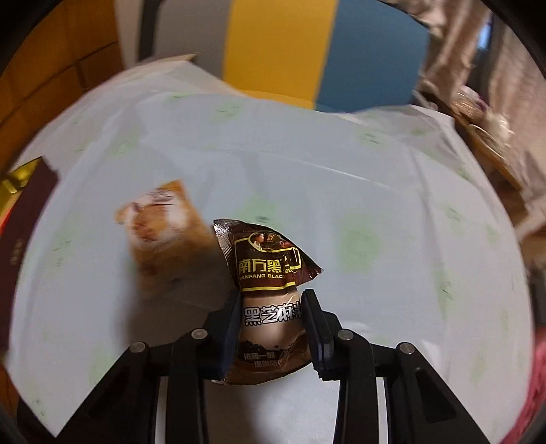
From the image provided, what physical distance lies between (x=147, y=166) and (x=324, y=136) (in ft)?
0.744

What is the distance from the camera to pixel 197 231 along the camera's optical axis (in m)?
0.153

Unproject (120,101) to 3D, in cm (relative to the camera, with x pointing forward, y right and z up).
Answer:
(28.2, -31.4, 28.7)

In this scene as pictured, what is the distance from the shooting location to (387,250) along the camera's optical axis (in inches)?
7.13

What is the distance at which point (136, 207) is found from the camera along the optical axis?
0.146m

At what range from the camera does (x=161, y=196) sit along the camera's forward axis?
0.156m

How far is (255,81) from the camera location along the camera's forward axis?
2.144 feet

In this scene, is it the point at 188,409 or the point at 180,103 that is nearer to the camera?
the point at 188,409

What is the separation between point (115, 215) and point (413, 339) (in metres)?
0.309

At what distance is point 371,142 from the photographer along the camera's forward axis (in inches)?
10.36

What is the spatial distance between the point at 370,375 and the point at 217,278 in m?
0.127

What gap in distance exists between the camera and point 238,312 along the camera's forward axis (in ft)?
0.319

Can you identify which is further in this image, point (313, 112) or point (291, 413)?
point (313, 112)

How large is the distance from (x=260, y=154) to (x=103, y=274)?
204 millimetres

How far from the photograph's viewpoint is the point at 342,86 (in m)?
0.601

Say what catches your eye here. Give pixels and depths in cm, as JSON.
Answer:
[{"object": "brown black-sesame sachet", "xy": [270, 290], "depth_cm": 10.8}, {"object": "pale tablecloth", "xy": [341, 191], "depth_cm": 20.8}, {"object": "orange snack packet", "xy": [164, 236], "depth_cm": 14.3}]

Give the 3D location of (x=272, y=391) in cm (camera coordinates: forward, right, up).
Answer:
(11.8, 0.1, -10.8)

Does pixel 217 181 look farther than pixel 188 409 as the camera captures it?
Yes
